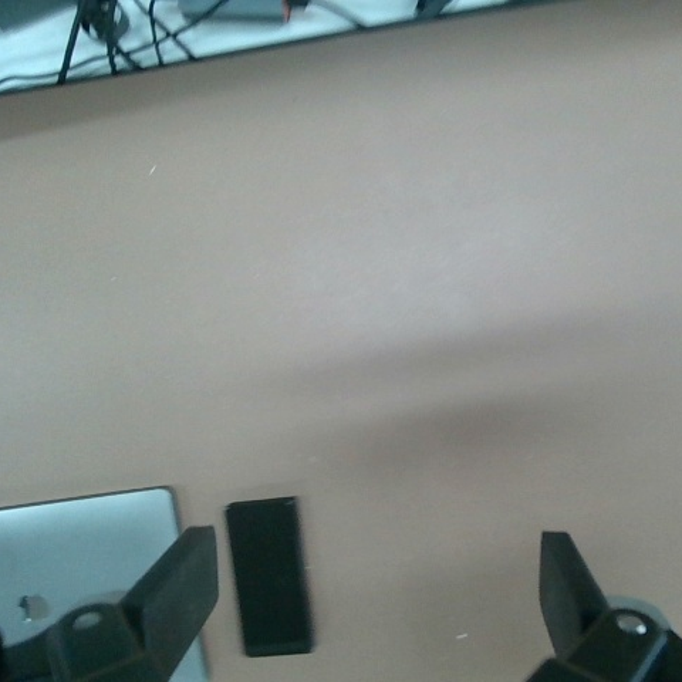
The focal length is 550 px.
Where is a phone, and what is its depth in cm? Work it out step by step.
Location: (270, 576)
Edge pixels: (260, 500), (279, 654)
Apparent span = √((279 - 260)² + (654 - 500)²) = 155 px
Actual span ≈ 16.0 cm
Distance = focal length · actual span / apparent span = 550 · 16.0 / 155 = 56.8 cm
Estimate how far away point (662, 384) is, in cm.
52.8
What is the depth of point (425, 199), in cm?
52.2
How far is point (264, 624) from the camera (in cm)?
55.0
